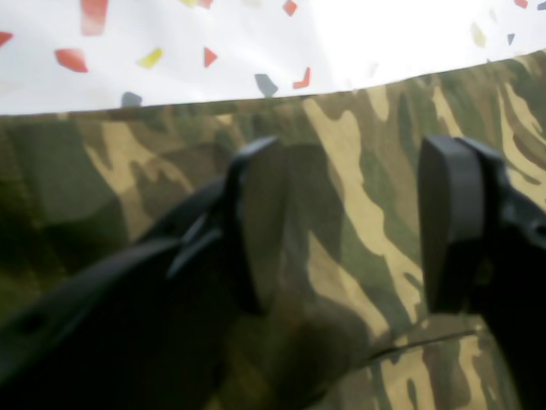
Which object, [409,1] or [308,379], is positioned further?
[409,1]

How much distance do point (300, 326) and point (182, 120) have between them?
80 millimetres

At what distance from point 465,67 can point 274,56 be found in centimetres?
9.8

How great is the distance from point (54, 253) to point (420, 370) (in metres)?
0.13

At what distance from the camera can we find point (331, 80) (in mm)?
176

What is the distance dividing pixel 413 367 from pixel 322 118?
10.7 centimetres

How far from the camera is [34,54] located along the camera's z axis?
146mm

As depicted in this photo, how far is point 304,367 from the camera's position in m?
0.14

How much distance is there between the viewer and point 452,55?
0.646 ft

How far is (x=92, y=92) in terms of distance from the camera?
150 mm

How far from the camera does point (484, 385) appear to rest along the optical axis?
16.2 cm

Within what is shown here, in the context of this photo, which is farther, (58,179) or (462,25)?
(462,25)

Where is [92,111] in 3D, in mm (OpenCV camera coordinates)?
(-54, -29, 142)

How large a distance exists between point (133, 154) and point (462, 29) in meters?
0.17

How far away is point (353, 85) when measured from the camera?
17.9 centimetres

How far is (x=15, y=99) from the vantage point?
0.471ft

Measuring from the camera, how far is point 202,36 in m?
0.16

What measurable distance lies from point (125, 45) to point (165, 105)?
0.03 meters

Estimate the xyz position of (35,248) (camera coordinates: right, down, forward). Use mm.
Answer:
(-59, 11, 120)

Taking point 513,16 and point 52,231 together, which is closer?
point 52,231

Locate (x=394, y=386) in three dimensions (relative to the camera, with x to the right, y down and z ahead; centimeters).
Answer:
(4.8, 7.1, 15.6)
